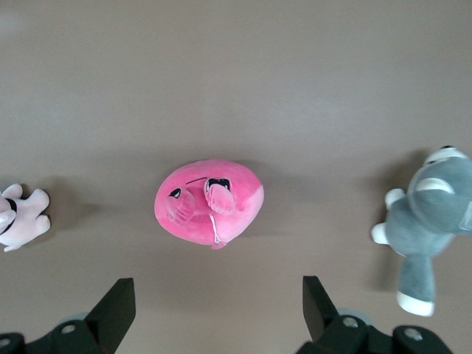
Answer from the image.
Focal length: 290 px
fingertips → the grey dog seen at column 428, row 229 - 42 cm.
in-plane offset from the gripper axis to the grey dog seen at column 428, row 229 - Right: 31 cm / down: 5 cm.
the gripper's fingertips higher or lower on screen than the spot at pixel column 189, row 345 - Higher.
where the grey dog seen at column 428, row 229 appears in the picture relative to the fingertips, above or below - Above.
